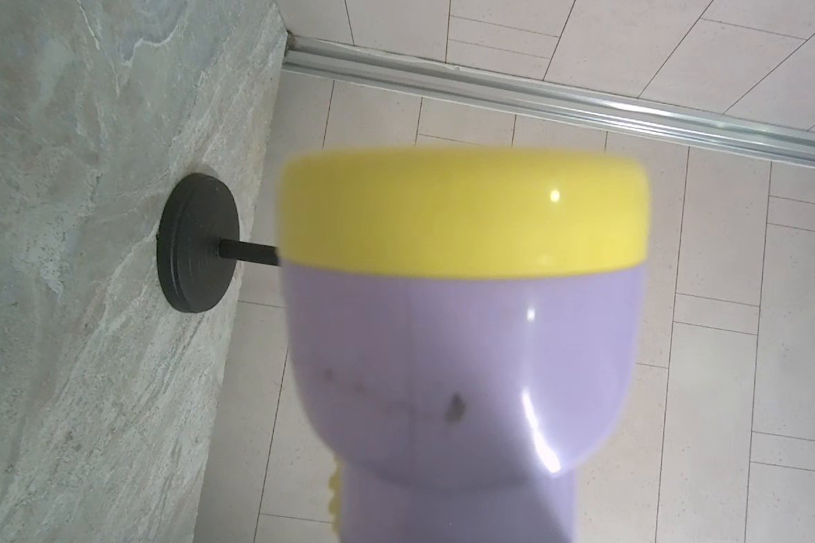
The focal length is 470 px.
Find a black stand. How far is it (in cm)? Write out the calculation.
Pixel: (201, 254)
Endpoints: (169, 196), (228, 285)
Size in pixels = √((228 − 169)² + (285 − 196)²) = 107 px
Real size ≈ 9.6 cm
Distance = focal length × real size ÷ size in pixels = 470 × 9.6 ÷ 107 = 42.2 cm
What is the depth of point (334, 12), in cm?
55.0
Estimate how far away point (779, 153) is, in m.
0.648
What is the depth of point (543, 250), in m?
0.055
